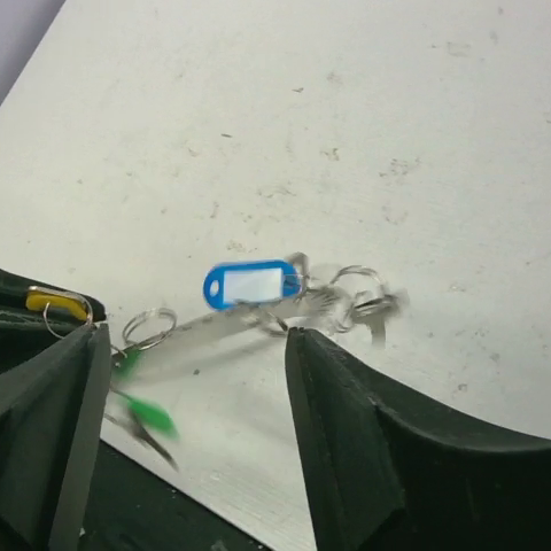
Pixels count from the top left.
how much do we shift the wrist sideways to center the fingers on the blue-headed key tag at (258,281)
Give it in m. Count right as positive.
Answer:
0.027
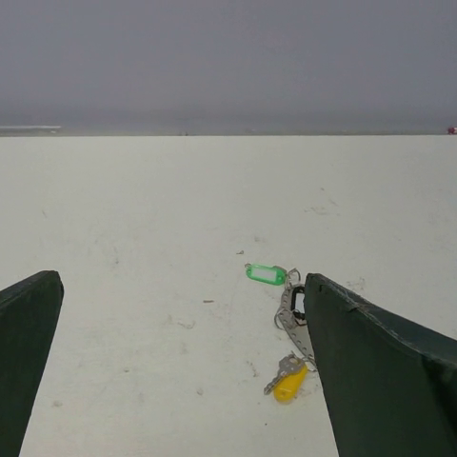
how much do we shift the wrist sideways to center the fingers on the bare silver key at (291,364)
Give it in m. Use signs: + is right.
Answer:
0.105
